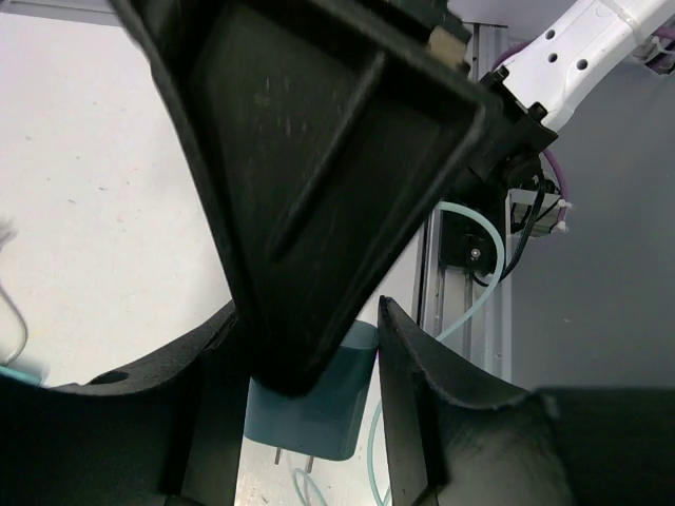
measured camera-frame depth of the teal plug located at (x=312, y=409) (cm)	13.4
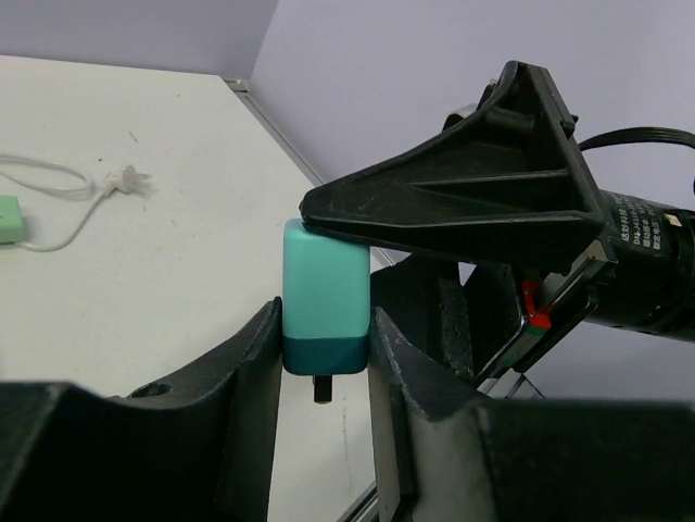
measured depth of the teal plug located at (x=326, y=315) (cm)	12.5
